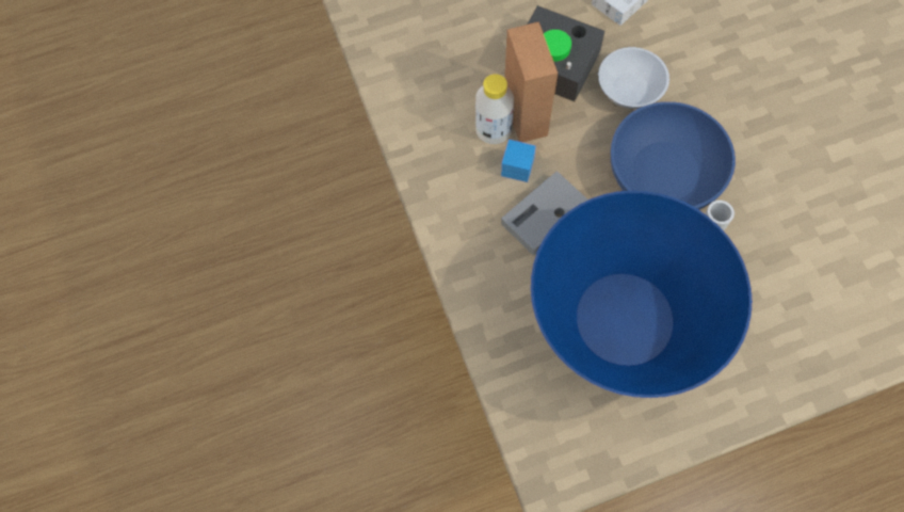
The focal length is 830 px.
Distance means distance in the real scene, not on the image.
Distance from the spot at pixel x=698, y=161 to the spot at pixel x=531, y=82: 27.5 cm
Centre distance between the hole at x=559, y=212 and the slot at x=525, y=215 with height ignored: 4.5 cm
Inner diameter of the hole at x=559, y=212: 1.4 cm
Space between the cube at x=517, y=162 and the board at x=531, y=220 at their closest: 2.0 cm
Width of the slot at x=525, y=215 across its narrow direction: 1.1 cm
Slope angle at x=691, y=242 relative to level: 62 deg
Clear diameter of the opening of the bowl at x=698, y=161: 15.3 cm
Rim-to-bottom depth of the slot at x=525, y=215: 1.8 cm
